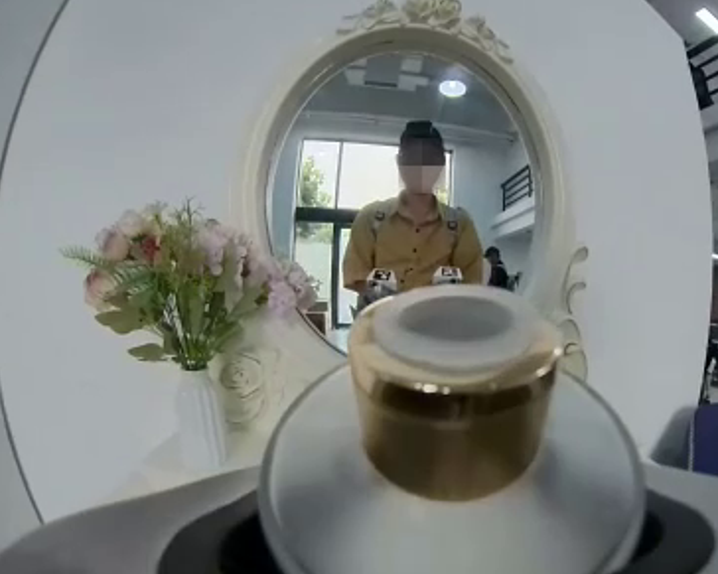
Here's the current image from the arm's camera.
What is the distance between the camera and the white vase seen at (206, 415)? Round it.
34 cm.
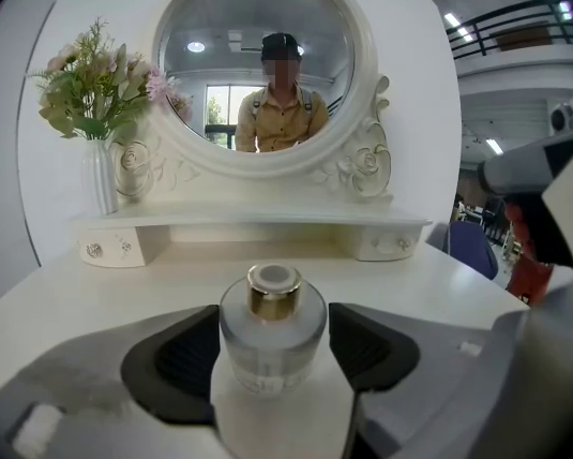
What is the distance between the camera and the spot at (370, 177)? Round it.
34 cm.
